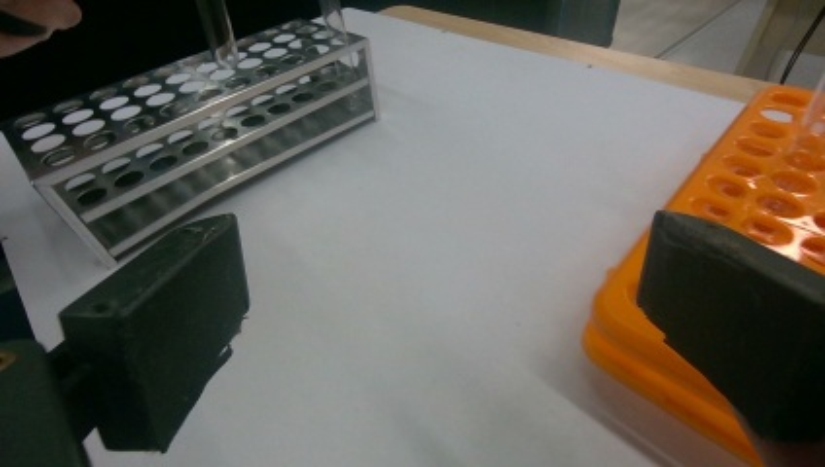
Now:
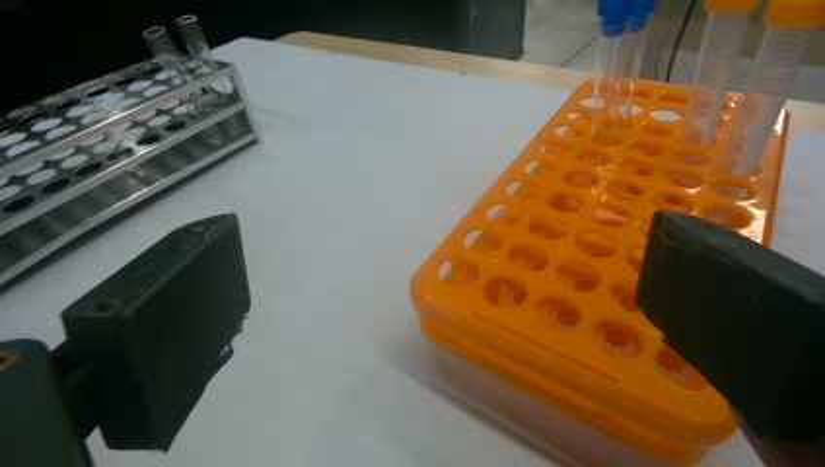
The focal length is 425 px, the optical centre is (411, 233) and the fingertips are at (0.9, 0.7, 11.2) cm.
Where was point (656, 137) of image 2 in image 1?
out of view
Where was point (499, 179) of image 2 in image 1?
[676, 194]
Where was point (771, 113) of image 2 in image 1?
out of view
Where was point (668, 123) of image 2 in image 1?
out of view
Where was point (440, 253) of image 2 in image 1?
[627, 270]
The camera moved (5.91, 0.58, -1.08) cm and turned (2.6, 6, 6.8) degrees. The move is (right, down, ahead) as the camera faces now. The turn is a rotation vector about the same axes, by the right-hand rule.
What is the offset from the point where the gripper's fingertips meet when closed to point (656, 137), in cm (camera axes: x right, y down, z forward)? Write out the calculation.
In image 1: out of view, so can't triangulate
Depth ≈ 25.6 cm
Right of the camera = (x − centre x) × depth ÷ focal length = (656 − 411) × 25.6 ÷ 425 = 14.8 cm
Down from the camera = (y − centre y) × depth ÷ focal length = (137 − 233) × 25.6 ÷ 425 = -5.8 cm
Offset = (right, down, depth) − fingertips = (14.8, -5.8, 25.6) − (0.9, 0.7, 11.2) = (13.9, -6.5, 14.4) cm
Would the fingertips close on that exact spot? no
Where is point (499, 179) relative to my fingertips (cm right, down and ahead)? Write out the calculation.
In image 1: (676, 194)
Lens distortion: small
With the camera's turn undone = (676, 194) rotated by (-2.6, -6, -6.8) degrees = (612, 188)
Disparity in x = 612 − 499 = 113 px
Pixels from centre = 612 − 411 = 201 px
Depth = (focal length × move right − pixels from centre × move ahead) ÷ disparity = (425 × 5.91 − 201 × (-1.08)) ÷ 113 = (2511.75 − (-217.08)) ÷ 113 = 2728.83 ÷ 113 = 24.1 cm
Right of the camera = (x − centre x) × depth ÷ focal length = (499 − 411) × 24.1 ÷ 425 = 5.0 cm
Down from the camera = (y − centre y) × depth ÷ focal length = (179 − 233) × 24.1 ÷ 425 = -3.1 cm
Offset = (right, down, depth) − fingertips = (5.0, -3.1, 24.1) − (0.9, 0.7, 11.2) = (4.1, -3.8, 12.9) cm
Would the fingertips close on that exact spot? no
